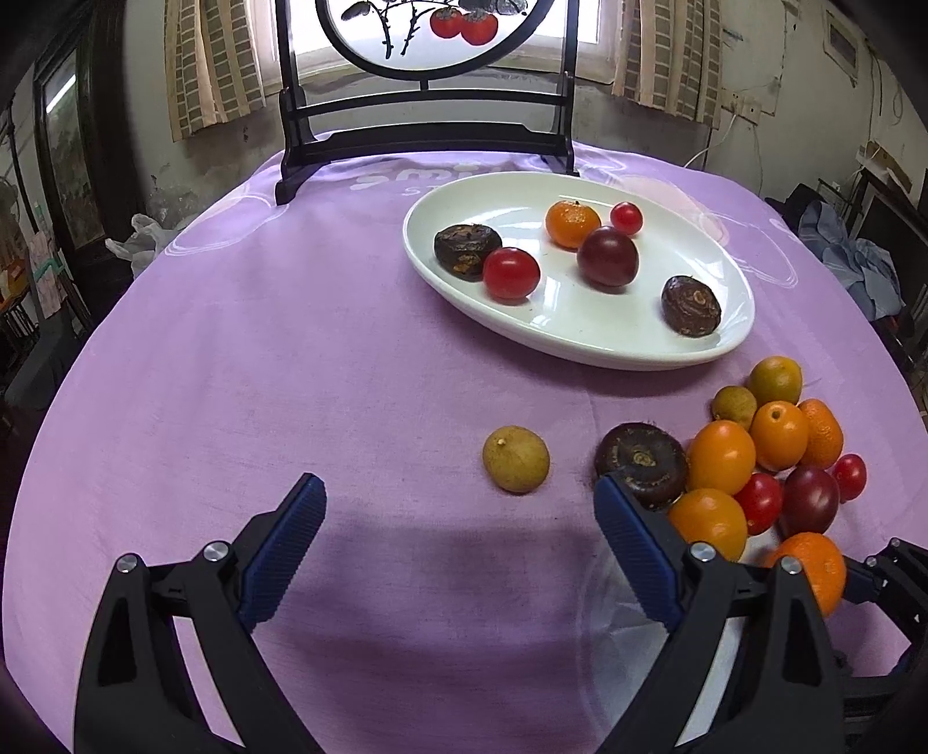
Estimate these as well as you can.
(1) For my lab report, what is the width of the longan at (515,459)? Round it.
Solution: Approximately 3 cm
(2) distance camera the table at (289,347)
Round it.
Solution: Approximately 19 cm
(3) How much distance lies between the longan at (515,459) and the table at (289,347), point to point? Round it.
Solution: Approximately 14 cm
